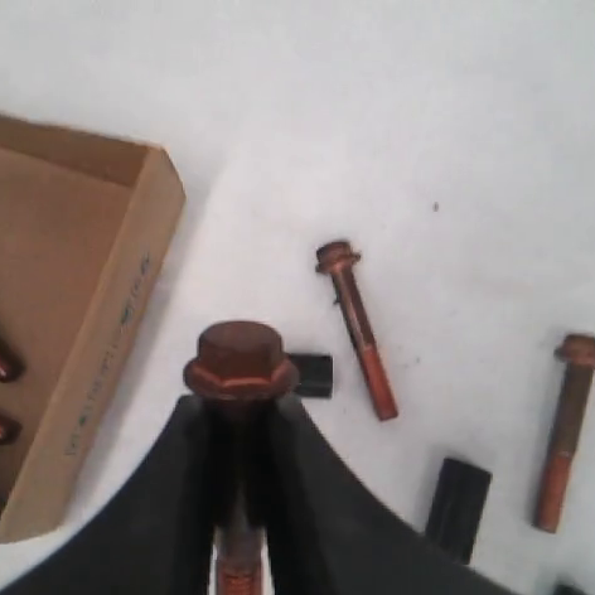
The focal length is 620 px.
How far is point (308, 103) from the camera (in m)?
0.307
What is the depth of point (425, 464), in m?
0.258
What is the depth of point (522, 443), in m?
0.257
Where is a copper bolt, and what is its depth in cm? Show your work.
Location: (335, 257)
Edges: (333, 242), (374, 410)
Size in pixels = √((374 − 333)² + (410 − 242)²) = 173 px
Actual size ≈ 7.3 cm
Distance from the camera = focal length × actual size ÷ size in pixels = 620 × 7.3 ÷ 173 = 26.2 cm
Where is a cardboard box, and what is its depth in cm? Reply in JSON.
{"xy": [52, 219], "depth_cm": 30.3}
